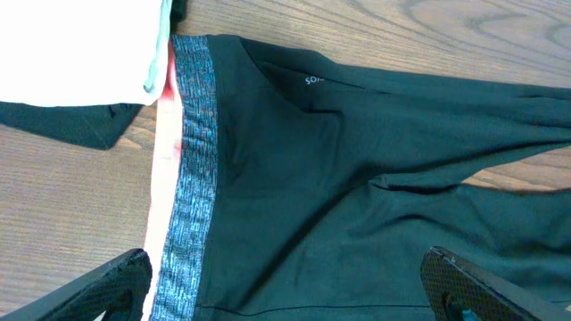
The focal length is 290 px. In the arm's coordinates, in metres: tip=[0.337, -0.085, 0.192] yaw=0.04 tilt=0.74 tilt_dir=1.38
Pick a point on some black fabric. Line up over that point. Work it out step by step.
Black fabric: at (90, 126)
Spot straight below the gripper: (244, 247)
Gap right in the image ~ -0.153 m
Gap up in the image ~ 0.110 m
Image right, in the arm's axes = (cos(yaw), sin(yaw)) = (cos(0.04), sin(0.04)) = (0.999, 0.040)
Image up, in the arm's axes = (-sin(yaw), cos(yaw)) = (-0.040, 0.999)
Move = gap right * image right + gap up * image up = -0.153 * (0.999, 0.040) + 0.110 * (-0.040, 0.999) = (-0.157, 0.104) m
New position = tip + move = (0.337, -0.085) + (-0.157, 0.104) = (0.180, 0.019) m
Distance to move = sqrt((-0.157)**2 + 0.104**2) = 0.188 m
Lined up already (within 0.02 m)? 0.188 >= 0.02, so no
